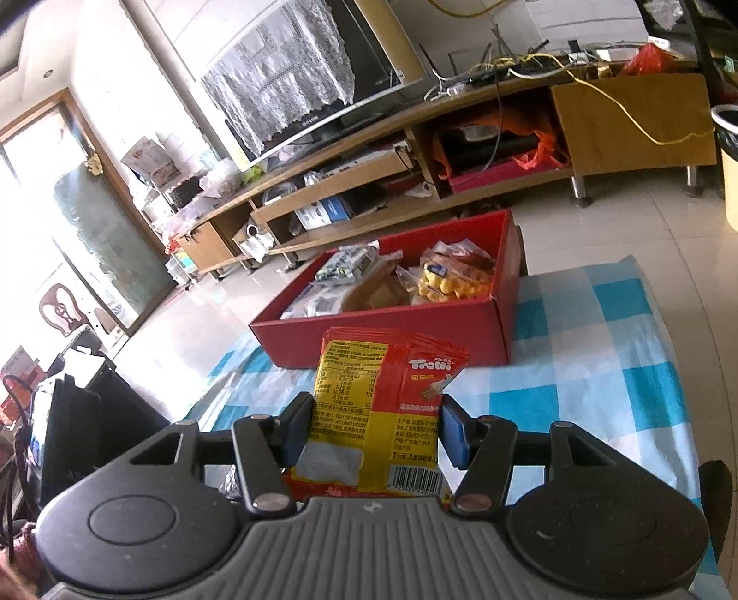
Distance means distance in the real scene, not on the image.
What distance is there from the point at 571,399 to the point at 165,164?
89.17 inches

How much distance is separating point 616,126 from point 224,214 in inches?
63.60

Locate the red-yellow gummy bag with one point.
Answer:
(369, 406)

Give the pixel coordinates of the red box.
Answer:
[392, 323]

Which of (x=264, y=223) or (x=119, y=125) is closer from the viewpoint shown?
(x=264, y=223)

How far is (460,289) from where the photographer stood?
304 millimetres

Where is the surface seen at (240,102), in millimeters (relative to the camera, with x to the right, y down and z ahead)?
(-523, -864, 1080)

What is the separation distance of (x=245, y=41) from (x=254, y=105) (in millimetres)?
277

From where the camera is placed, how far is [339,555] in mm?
43

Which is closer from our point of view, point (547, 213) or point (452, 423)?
point (452, 423)

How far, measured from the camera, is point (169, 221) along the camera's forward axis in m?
1.82

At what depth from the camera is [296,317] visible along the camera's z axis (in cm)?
36.3

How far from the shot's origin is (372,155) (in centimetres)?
88.6

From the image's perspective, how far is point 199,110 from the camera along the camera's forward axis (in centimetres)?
139.1

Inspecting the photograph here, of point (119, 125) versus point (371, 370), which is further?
point (119, 125)

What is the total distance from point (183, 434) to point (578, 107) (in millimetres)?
877

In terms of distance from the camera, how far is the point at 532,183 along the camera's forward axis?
0.79 meters

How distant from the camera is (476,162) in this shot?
33.24 inches

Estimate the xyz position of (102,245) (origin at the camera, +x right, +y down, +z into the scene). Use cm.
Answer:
(-227.3, -64.6, 217.3)
